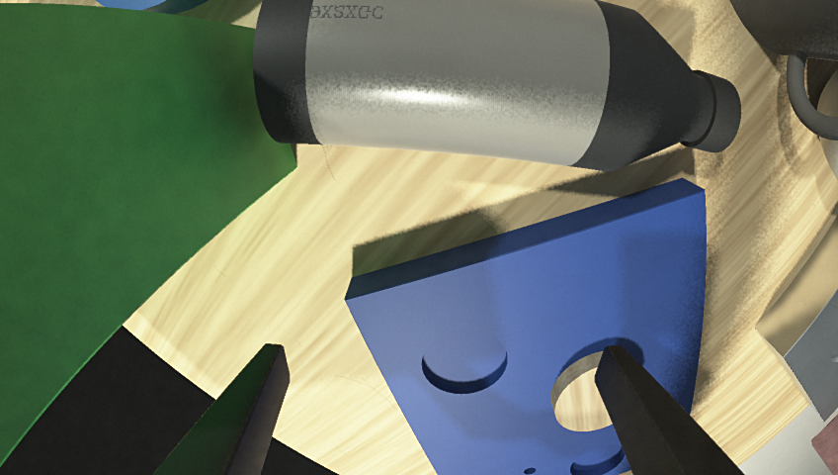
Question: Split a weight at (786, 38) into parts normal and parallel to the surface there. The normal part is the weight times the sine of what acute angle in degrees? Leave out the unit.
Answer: 0

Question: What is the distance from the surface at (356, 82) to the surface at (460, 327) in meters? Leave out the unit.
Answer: 0.11

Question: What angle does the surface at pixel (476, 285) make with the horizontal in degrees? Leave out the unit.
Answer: 0

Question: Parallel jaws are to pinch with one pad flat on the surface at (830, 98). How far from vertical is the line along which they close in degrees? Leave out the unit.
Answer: 60

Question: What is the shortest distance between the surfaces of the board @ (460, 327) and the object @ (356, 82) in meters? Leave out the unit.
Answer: 0.02

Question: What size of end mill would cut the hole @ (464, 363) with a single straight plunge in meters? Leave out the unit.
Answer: 0.04

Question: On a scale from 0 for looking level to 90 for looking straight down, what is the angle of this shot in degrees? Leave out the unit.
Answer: 67

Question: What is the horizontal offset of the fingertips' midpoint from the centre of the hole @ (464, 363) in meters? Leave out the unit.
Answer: 0.04

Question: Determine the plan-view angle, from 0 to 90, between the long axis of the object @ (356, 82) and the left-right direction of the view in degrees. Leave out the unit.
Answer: 4

